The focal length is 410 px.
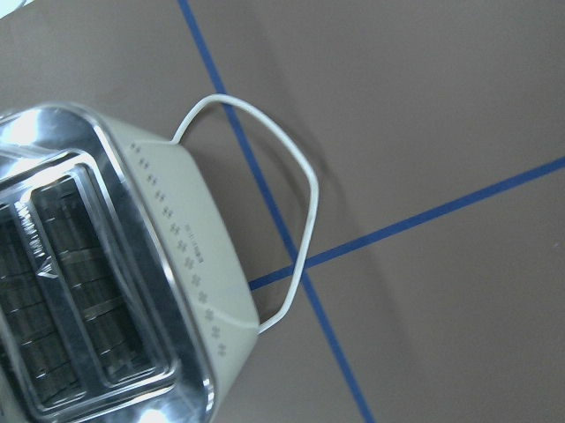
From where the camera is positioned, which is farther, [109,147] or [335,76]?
[335,76]

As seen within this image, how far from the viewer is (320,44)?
1.402ft

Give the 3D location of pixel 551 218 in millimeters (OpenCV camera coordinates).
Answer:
(261, 6, 397)

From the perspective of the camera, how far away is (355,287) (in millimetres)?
426

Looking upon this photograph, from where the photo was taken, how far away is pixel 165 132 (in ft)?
1.489

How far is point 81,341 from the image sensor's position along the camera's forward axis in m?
0.271

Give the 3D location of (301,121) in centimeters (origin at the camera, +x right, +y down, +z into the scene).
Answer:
(2.0, -9.7, 43.1)

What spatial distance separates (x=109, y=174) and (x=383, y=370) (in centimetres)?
32.7

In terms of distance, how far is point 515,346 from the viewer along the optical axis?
404mm

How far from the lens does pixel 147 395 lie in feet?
0.868

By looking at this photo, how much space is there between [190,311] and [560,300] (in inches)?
13.98

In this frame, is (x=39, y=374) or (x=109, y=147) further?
(x=39, y=374)

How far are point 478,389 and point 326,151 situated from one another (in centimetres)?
28.5

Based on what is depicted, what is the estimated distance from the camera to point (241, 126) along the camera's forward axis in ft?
1.448

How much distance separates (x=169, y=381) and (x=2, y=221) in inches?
7.02

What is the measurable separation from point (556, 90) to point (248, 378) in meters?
0.427

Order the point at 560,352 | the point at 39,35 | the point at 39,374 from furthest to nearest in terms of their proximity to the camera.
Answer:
the point at 39,35, the point at 560,352, the point at 39,374

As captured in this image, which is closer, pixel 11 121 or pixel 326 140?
pixel 11 121

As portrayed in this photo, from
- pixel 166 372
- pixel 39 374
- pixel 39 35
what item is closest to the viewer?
pixel 166 372

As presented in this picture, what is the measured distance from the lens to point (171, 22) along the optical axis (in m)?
0.452

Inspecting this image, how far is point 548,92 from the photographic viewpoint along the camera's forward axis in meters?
0.395

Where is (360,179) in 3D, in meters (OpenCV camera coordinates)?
(0.081, -0.035, 0.423)

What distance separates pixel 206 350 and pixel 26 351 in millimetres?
132
